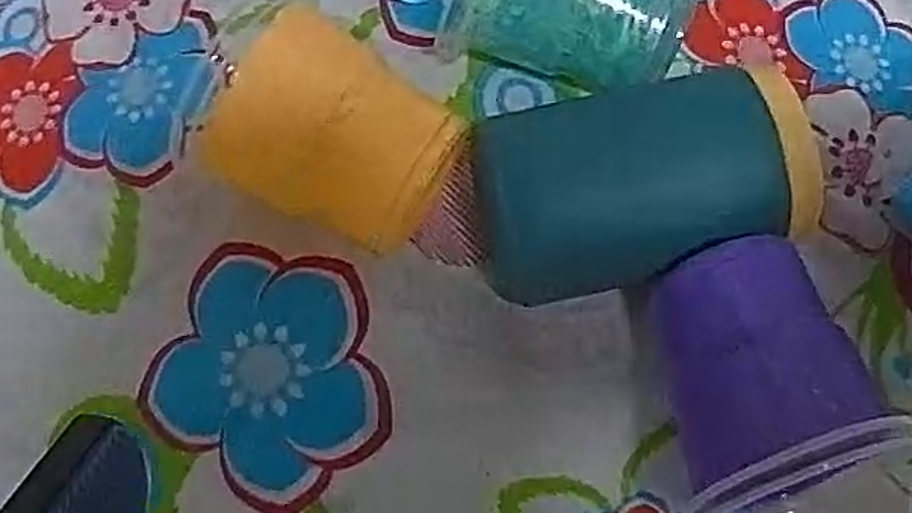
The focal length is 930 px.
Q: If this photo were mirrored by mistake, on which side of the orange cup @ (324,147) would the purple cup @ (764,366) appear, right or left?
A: left
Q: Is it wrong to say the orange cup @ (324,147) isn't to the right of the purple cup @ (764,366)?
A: no
